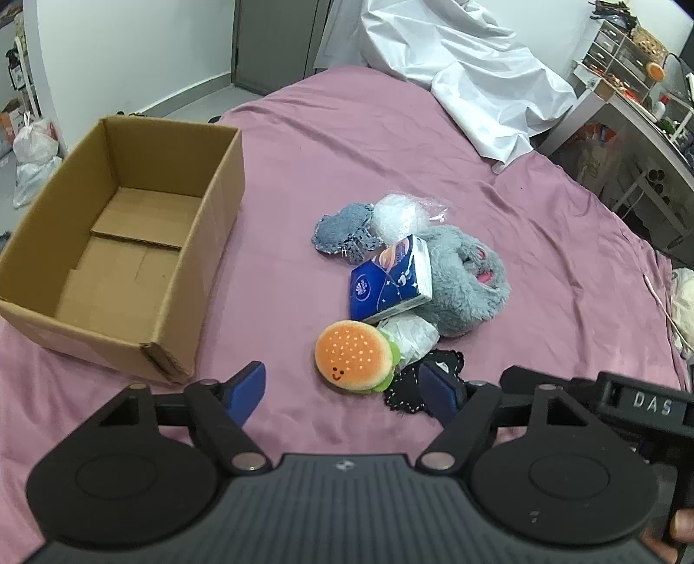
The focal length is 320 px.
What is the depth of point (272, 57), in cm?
116.8
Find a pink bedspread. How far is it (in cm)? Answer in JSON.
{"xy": [343, 136], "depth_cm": 40.8}
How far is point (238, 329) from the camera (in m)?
0.251
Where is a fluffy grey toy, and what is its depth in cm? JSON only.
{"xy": [471, 290], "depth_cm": 22.8}
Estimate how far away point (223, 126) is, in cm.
23.6
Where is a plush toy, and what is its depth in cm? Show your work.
Pixel: (355, 357)
Endpoints: (316, 342), (393, 370)
Size in pixels = sqrt((393 - 316)^2 + (370 - 342)^2) = 82 px
Real size: about 5.9 cm
Distance = focal length * real size / size in pixels = 320 * 5.9 / 82 = 23.0 cm
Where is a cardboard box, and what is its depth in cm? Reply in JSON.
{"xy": [109, 263], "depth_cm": 24.4}
